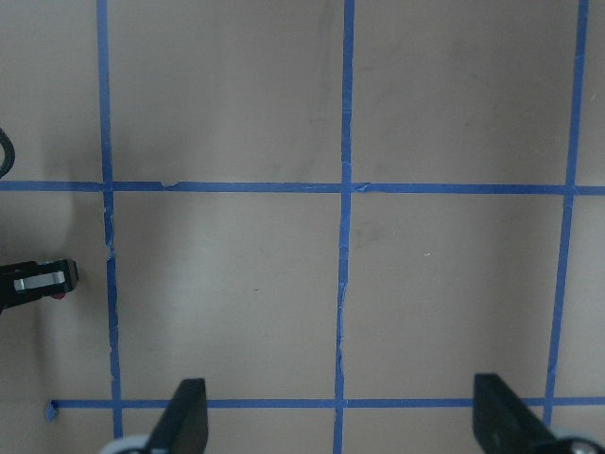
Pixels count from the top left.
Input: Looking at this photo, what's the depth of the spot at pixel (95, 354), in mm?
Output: I'd say 468 millimeters.
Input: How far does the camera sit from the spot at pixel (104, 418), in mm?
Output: 478 millimeters, roughly.
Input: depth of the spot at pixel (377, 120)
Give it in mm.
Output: 443 millimeters from the camera.
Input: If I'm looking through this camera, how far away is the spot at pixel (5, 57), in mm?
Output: That's 425 millimeters.
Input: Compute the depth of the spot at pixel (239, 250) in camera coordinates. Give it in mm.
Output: 458 millimeters, roughly.
